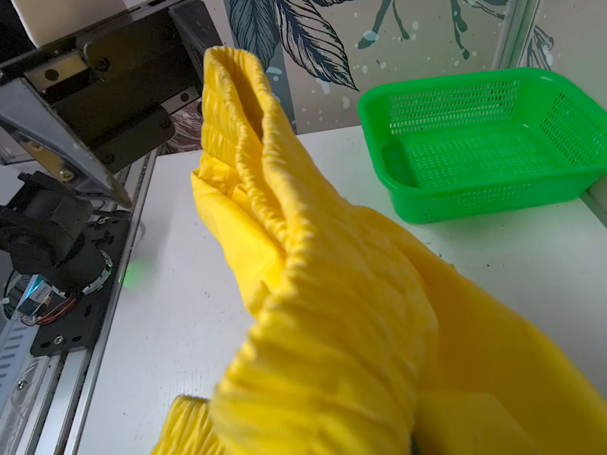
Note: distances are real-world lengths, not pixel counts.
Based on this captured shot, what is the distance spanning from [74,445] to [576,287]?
0.604 metres

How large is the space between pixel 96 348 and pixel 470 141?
64.6cm

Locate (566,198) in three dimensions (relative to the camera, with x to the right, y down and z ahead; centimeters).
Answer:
(40.9, -4.1, 47.7)

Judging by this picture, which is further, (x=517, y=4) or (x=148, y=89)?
(x=517, y=4)

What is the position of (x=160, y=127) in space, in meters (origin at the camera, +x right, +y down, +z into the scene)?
(-0.093, -0.063, 0.241)

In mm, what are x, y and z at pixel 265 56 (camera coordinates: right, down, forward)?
(-65, -299, 642)

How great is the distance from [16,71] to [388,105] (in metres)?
0.514

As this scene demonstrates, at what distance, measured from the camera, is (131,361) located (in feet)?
1.465

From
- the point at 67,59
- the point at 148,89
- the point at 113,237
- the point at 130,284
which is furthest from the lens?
the point at 113,237

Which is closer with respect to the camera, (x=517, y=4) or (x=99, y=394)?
(x=99, y=394)

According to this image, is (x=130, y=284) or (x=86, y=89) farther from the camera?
(x=130, y=284)

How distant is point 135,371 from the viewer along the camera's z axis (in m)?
0.437

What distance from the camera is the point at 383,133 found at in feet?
2.025

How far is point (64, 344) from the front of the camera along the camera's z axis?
1.521 ft

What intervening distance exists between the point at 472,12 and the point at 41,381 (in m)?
0.841

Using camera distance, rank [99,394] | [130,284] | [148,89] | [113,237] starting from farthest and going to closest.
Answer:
[113,237] → [130,284] → [99,394] → [148,89]

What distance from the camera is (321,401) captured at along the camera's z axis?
62mm

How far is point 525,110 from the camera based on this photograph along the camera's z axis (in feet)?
1.931

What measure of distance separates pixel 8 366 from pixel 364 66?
682 mm

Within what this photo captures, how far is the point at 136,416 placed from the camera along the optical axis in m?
0.407

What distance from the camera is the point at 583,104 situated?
0.488 m

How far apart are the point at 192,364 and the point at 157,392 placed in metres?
0.042

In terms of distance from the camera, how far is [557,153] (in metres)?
0.535
